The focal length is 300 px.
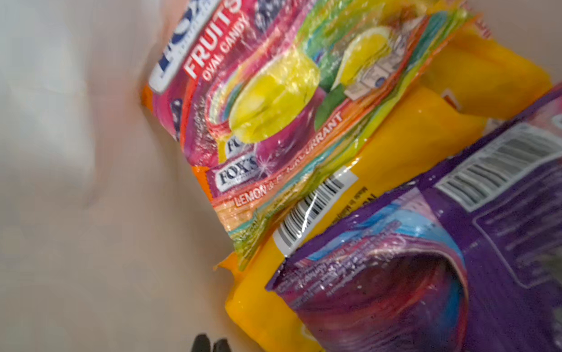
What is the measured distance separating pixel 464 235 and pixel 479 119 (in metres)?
0.046

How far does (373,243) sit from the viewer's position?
13.1 cm

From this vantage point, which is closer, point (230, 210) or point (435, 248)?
point (435, 248)

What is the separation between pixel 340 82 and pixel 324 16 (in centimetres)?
2.9

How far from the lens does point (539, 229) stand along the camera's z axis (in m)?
0.118

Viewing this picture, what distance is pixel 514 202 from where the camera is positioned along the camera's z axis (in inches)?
4.76

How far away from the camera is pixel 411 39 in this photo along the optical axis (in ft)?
0.443

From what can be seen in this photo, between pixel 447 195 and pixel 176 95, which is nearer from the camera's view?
pixel 447 195

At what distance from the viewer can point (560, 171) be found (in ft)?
0.384

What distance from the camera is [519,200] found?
4.74 inches

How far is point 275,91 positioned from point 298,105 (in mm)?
13

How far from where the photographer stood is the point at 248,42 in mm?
153

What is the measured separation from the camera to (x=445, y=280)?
0.125 m

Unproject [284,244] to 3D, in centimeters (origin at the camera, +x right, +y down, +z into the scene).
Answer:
(0.0, 3.1, 15.0)

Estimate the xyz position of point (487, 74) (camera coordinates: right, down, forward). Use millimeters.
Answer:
(86, -40, 151)

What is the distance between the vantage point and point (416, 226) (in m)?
0.128

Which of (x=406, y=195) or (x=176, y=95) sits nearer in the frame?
(x=406, y=195)

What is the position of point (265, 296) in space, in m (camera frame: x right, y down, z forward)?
(-0.009, 0.054, 0.147)

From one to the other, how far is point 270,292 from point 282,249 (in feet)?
0.064

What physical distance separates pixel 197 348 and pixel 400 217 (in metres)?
0.089

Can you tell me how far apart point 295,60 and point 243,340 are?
0.142 meters
